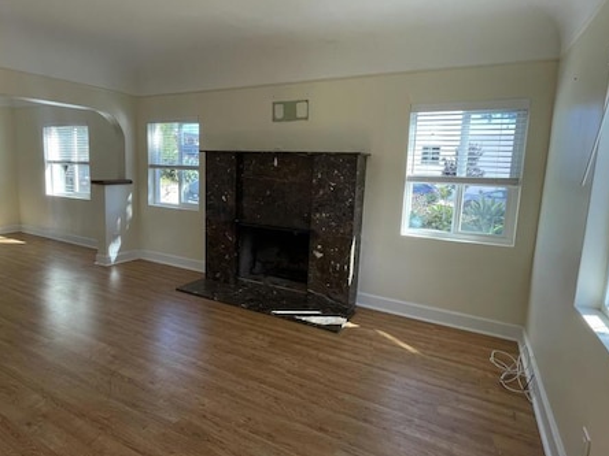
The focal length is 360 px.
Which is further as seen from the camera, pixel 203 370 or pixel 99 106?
pixel 99 106

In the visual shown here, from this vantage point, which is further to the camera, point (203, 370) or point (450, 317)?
point (450, 317)

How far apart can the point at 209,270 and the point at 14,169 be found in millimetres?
4985

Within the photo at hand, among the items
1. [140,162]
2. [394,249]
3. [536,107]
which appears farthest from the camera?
[140,162]

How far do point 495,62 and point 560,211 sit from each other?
4.53 ft

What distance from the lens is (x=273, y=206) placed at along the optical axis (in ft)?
12.6

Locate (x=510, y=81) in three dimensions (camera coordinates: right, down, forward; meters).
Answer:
(1.63, -1.18, 2.96)

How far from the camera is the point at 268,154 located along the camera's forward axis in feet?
12.2

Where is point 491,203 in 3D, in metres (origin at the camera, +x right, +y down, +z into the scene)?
(1.59, -0.23, 3.22)

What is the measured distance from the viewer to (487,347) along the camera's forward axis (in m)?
3.09

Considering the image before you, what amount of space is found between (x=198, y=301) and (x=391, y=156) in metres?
2.41

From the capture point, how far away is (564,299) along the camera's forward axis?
208cm

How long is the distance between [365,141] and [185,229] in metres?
2.60

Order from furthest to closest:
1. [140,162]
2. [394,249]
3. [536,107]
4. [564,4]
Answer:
[140,162]
[394,249]
[536,107]
[564,4]

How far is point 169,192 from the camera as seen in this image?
187 inches

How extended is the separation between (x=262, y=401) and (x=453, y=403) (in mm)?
1179

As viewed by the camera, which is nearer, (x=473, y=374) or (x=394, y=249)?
(x=473, y=374)

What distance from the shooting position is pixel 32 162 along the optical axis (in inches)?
236

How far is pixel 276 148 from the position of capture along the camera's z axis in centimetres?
391

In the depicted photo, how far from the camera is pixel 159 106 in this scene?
14.8ft

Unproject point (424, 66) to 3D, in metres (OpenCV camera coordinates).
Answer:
(1.03, -1.43, 3.16)

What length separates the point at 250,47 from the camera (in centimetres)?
361

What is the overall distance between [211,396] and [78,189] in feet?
16.4
